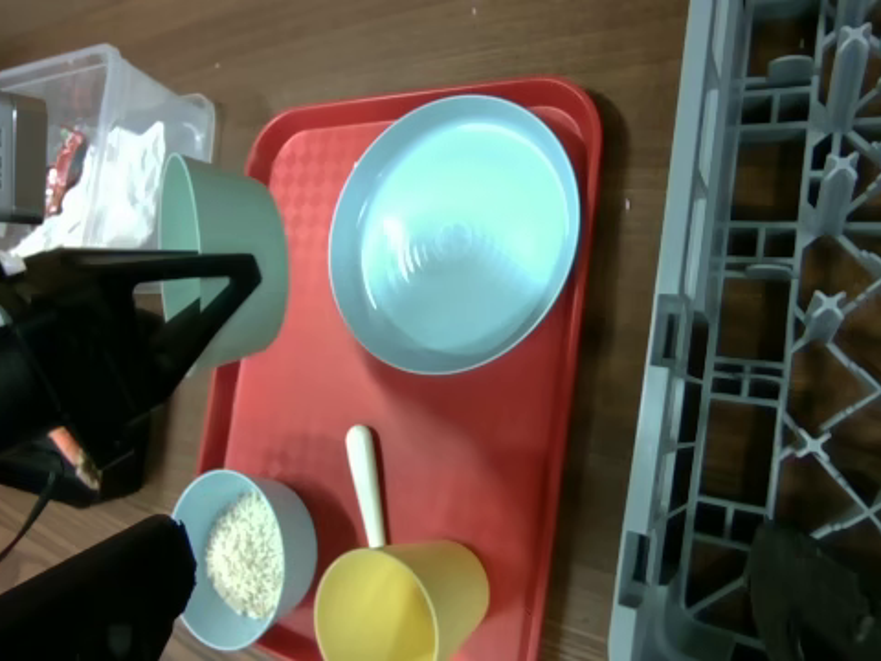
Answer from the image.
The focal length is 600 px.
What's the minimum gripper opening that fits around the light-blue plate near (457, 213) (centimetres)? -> I'd estimate 18 cm.
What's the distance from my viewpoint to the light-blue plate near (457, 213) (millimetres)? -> About 400 mm.
